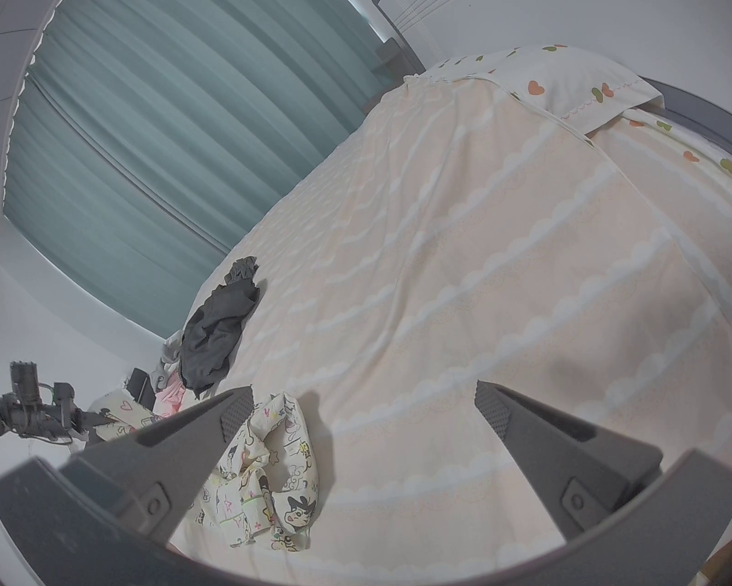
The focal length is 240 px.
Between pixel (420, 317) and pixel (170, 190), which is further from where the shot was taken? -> Pixel (170, 190).
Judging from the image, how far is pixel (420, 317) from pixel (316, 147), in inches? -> 56.5 inches.
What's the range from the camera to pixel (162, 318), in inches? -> 77.9 inches.
